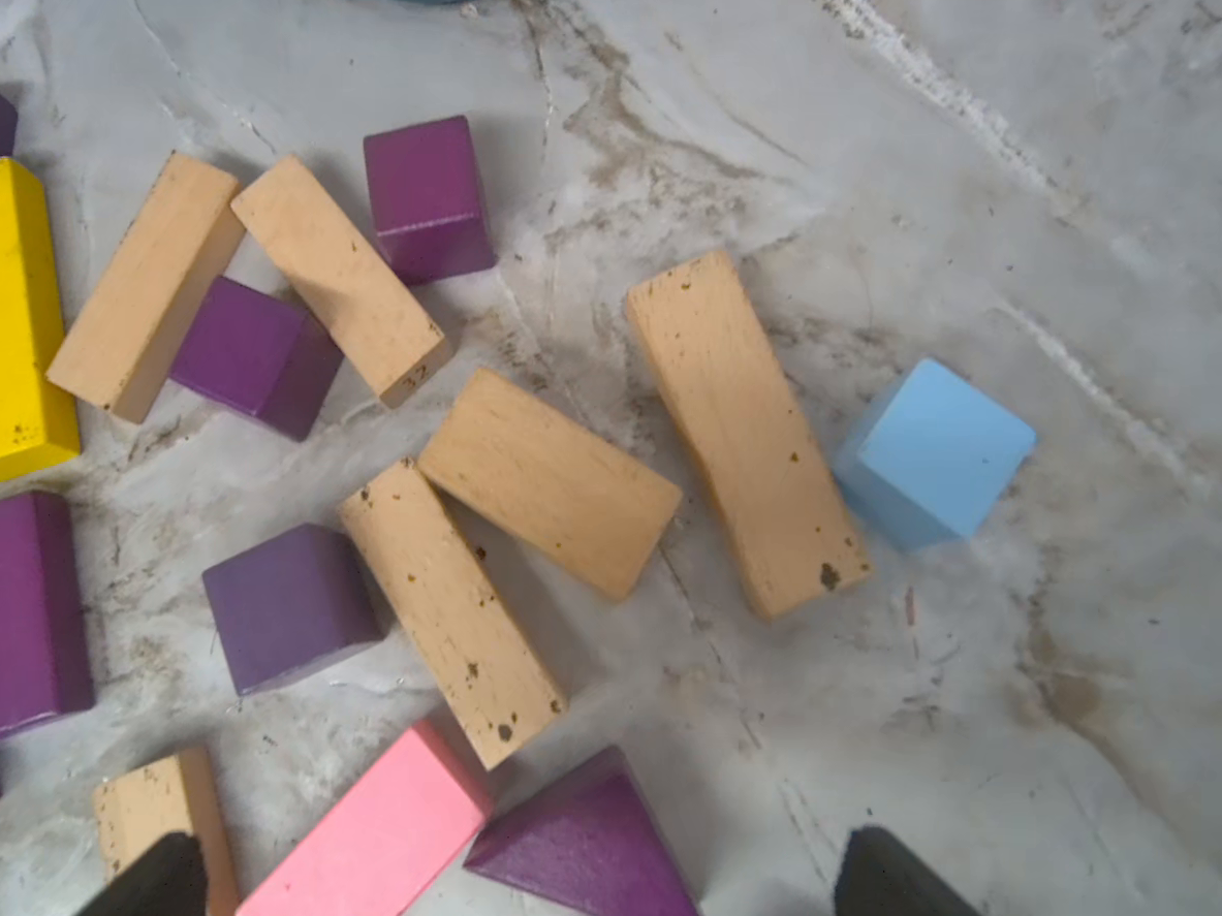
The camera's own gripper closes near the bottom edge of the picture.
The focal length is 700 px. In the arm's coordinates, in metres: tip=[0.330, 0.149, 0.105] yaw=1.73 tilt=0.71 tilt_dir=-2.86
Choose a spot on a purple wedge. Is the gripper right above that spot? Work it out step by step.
Purple wedge: at (596, 864)
Spot straight below the gripper: (560, 775)
Gap right in the image: about 0.009 m
Gap up in the image: about -0.016 m
Image right, in the arm's axes = (cos(yaw), sin(yaw)) = (cos(1.73), sin(1.73)) = (-0.159, 0.987)
Image up, in the arm's axes = (-sin(yaw), cos(yaw)) = (-0.987, -0.159)
Move = gap right * image right + gap up * image up = 0.009 * (-0.159, 0.987) + (-0.016) * (-0.987, -0.159) = (0.014, 0.011) m
New position = tip + move = (0.330, 0.149) + (0.014, 0.011) = (0.344, 0.160) m
Distance to move = sqrt(0.014^2 + 0.011^2) = 0.018 m
Lined up (within 0.02 m)? 0.018 < 0.02, so yes
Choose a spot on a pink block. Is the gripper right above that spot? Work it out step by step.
Pink block: at (364, 864)
Spot straight below the gripper: (560, 775)
Gap right in the image: about -0.047 m
Gap up in the image: about -0.021 m
Image right, in the arm's axes = (cos(yaw), sin(yaw)) = (cos(1.73), sin(1.73)) = (-0.159, 0.987)
Image up, in the arm's axes = (-sin(yaw), cos(yaw)) = (-0.987, -0.159)
Move = gap right * image right + gap up * image up = -0.047 * (-0.159, 0.987) + (-0.021) * (-0.987, -0.159) = (0.028, -0.043) m
New position = tip + move = (0.330, 0.149) + (0.028, -0.043) = (0.358, 0.106) m
Distance to move = sqrt(0.028^2 + (-0.043)^2) = 0.051 m
Lined up (within 0.02 m)? 0.051 >= 0.02, so no
